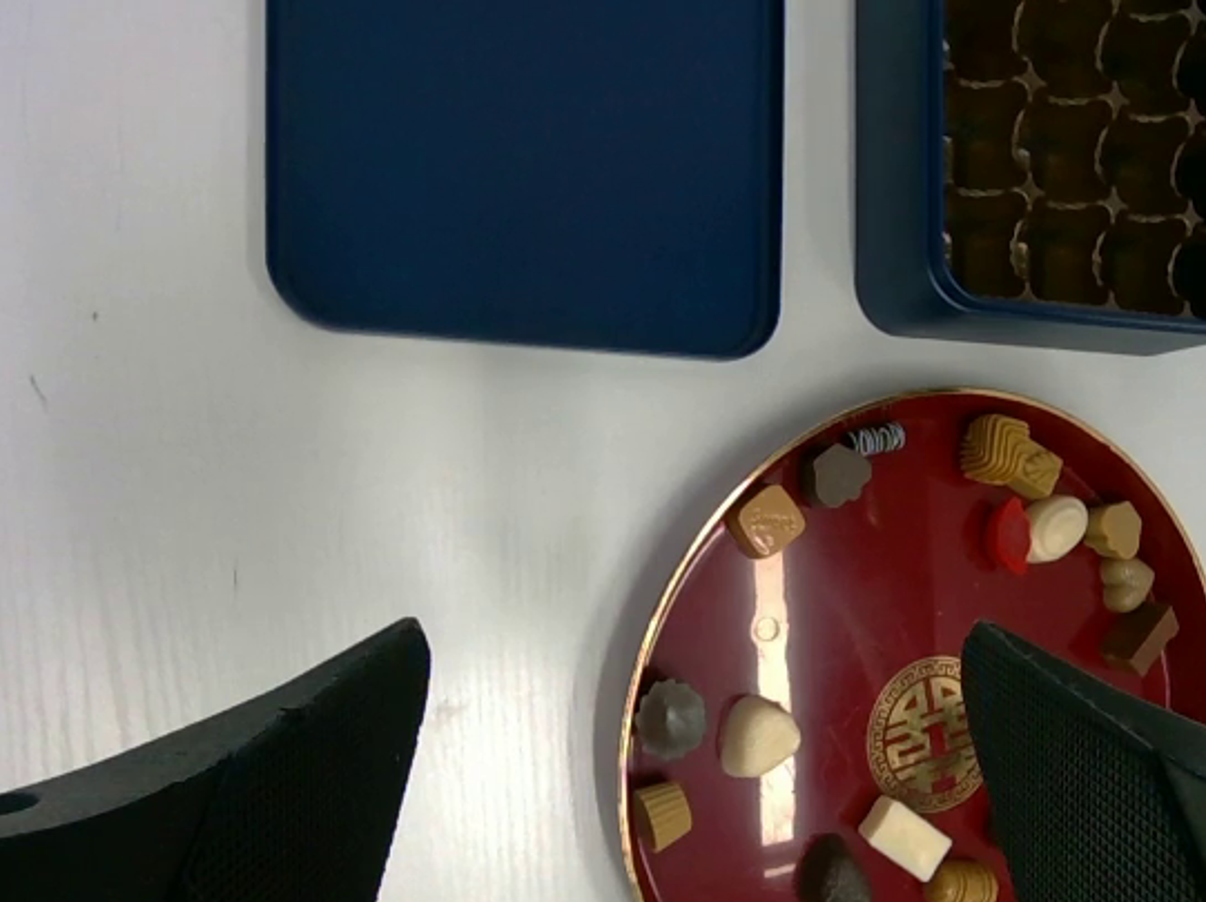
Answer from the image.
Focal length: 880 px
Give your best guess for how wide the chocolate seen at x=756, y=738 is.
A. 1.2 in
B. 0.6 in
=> A
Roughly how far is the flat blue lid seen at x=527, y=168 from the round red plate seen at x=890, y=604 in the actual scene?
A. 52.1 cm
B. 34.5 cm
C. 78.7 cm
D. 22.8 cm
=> D
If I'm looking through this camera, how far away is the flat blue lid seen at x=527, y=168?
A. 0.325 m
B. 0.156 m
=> A
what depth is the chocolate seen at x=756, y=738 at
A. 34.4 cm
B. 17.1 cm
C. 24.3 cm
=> A
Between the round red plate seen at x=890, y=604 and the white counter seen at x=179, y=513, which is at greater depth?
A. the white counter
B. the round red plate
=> B
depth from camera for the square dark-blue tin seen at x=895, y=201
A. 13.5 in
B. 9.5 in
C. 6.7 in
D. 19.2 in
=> A
